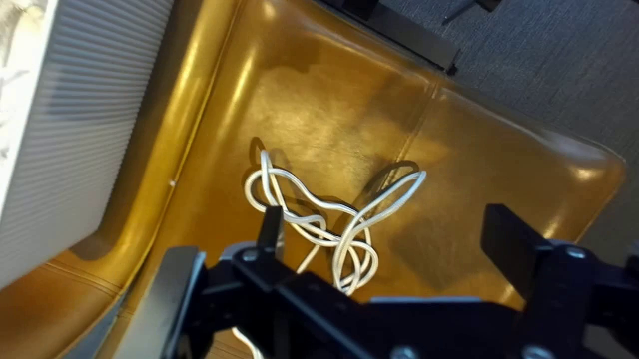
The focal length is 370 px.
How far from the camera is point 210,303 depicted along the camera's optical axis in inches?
4.13

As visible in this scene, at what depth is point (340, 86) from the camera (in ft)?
1.271

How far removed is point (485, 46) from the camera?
3.310ft

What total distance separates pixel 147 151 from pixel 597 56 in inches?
46.32

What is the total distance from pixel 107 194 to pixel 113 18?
19.7 cm

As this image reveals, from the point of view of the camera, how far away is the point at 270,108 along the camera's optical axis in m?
0.393

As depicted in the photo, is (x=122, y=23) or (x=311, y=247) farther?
(x=311, y=247)

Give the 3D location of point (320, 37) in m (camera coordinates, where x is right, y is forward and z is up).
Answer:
(0.002, 0.375, 0.146)

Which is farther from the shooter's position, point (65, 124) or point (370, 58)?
point (370, 58)

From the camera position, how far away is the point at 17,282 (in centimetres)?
37.4

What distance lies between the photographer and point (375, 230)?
42.4 cm

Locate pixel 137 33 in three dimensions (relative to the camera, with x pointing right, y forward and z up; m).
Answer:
(-0.159, 0.323, 0.130)

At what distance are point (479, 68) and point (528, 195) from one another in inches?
28.69

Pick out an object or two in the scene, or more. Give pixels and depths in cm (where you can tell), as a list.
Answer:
- white ribbed plastic basket (95, 125): 32.9 cm
- tangled white rope-like string (344, 242)
- tan chair seat (319, 109): 39.4 cm

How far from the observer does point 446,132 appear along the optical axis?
398mm

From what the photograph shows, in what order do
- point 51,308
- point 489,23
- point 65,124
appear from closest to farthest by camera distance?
1. point 65,124
2. point 51,308
3. point 489,23

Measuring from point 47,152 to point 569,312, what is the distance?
34.0 centimetres

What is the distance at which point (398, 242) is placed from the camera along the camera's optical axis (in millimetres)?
426
